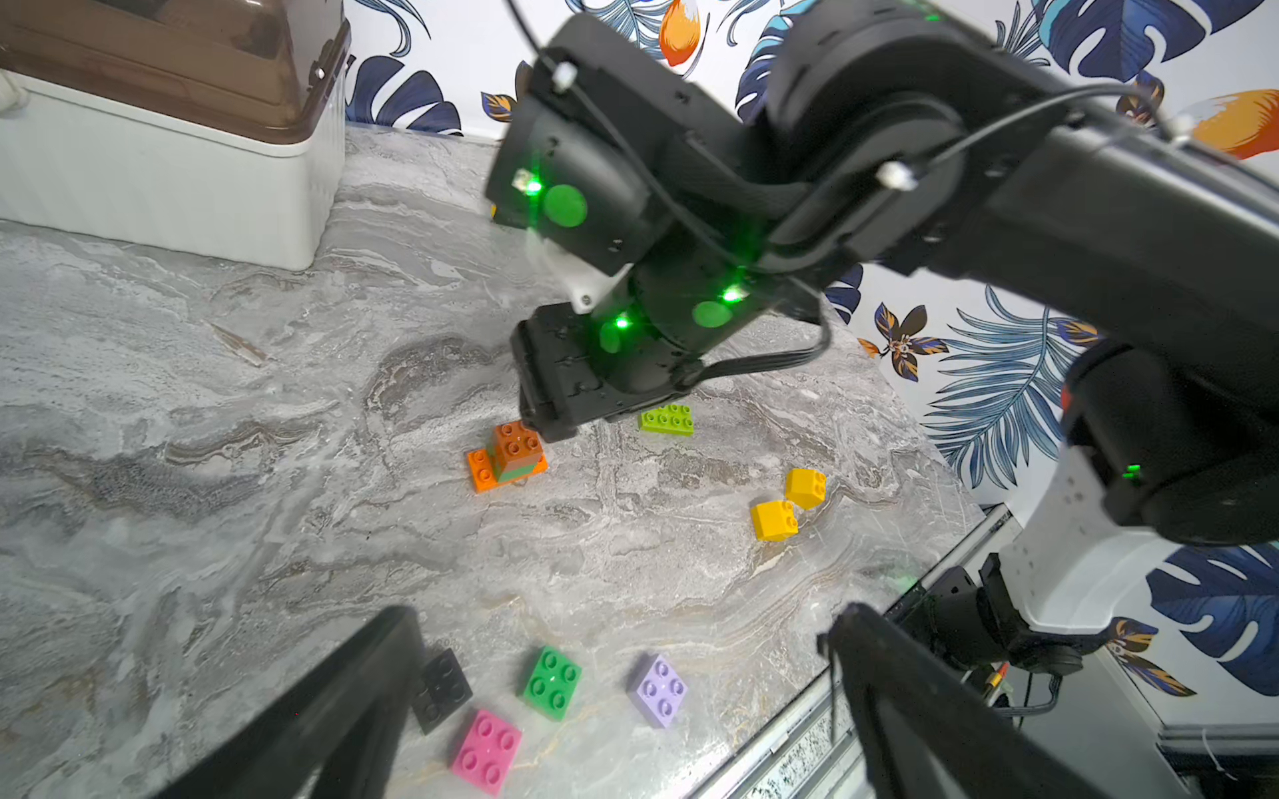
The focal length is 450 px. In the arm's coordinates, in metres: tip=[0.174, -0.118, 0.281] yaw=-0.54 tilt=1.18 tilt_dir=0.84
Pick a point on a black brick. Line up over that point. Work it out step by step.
Black brick: at (442, 688)
Where the gripper would land: (456, 713)
Gap right in the picture ≈ -0.013 m
Gap up in the picture ≈ 0.011 m
Picture right, in the arm's axes = (cos(yaw), sin(yaw)) = (cos(-0.54), sin(-0.54)) = (0.858, -0.514)
Picture up, in the arm's axes = (-sin(yaw), cos(yaw)) = (0.514, 0.858)
Move = gap right × picture right + gap up × picture up = -0.013 × (0.858, -0.514) + 0.011 × (0.514, 0.858) = (-0.005, 0.016) m
New position = tip + move = (0.174, -0.118) + (-0.005, 0.016) = (0.169, -0.102) m
Length of the move = √((-0.005)² + 0.016²) = 0.017 m
Lined up already (within 0.02 m)? 0.017 < 0.02, so yes
